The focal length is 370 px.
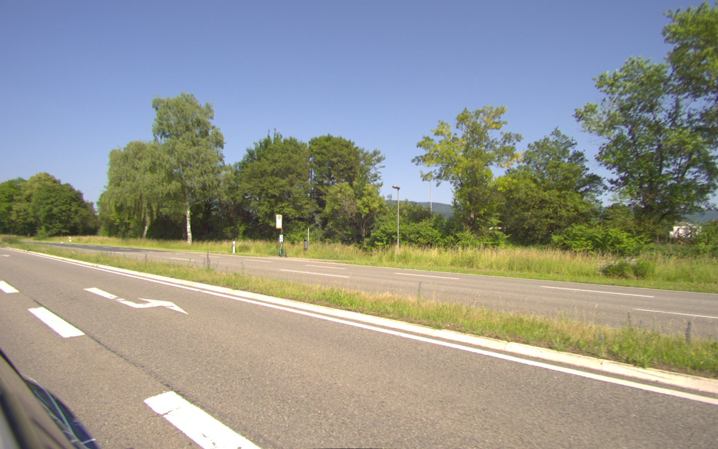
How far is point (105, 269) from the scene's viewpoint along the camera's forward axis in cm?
1502

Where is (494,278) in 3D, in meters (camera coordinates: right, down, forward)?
(6.34, 2.40, 16.70)

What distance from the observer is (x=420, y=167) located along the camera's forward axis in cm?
3640

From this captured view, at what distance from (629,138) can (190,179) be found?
133 ft

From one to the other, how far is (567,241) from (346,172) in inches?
898

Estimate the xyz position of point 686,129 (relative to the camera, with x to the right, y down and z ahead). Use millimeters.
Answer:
(22038, -6034, 24703)

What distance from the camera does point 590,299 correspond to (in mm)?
9912

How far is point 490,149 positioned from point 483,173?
5.65 metres

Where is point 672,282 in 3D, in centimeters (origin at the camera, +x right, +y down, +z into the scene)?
(1243, 225, 1454)

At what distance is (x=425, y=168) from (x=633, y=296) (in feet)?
69.7

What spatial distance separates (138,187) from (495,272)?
4864cm

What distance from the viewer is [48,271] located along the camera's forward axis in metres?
15.2

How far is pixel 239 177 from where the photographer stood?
5123cm

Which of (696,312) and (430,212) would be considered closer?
(696,312)

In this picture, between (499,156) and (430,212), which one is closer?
(499,156)

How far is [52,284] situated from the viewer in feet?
36.7

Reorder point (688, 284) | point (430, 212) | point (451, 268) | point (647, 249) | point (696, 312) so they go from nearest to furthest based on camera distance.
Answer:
point (696, 312), point (688, 284), point (451, 268), point (647, 249), point (430, 212)

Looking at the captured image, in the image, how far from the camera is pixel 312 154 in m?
47.7

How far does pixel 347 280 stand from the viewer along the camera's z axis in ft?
44.6

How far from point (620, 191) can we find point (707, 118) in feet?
21.3

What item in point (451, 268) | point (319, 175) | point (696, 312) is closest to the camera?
point (696, 312)

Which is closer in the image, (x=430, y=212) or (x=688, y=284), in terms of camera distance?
(x=688, y=284)

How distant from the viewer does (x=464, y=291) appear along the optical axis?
1091cm
